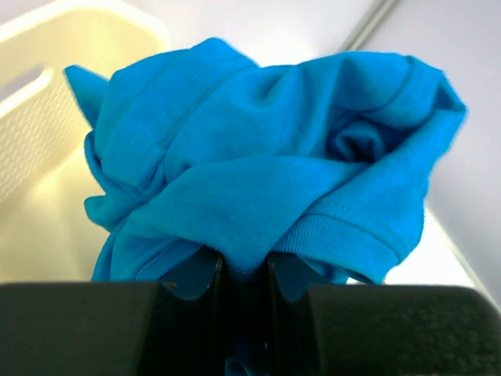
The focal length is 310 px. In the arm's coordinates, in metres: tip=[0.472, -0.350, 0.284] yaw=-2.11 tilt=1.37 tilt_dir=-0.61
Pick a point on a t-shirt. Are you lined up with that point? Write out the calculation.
T-shirt: pixel (258, 168)
Spot straight below the gripper: (247, 230)
Offset right in the picture ≈ -0.015 m (measured parallel to the ground, though from here the point appears right of the landing spot)
Offset up in the picture ≈ 0.002 m
Picture right, in the arm's axes = (cos(yaw), sin(yaw)) = (cos(-2.11), sin(-2.11)) = (-0.513, -0.858)
Picture up, in the arm's axes = (-sin(yaw), cos(yaw)) = (0.858, -0.513)
Move = offset right × picture right + offset up × picture up = -0.015 × (-0.513, -0.858) + 0.002 × (0.858, -0.513) = (0.009, 0.012) m
Target = tip + move = (0.472, -0.350) + (0.009, 0.012) = (0.481, -0.338) m
Distance to move = √(0.009² + 0.012²) = 0.015 m
Lined up (within 0.02 m)? 0.015 < 0.02, so yes
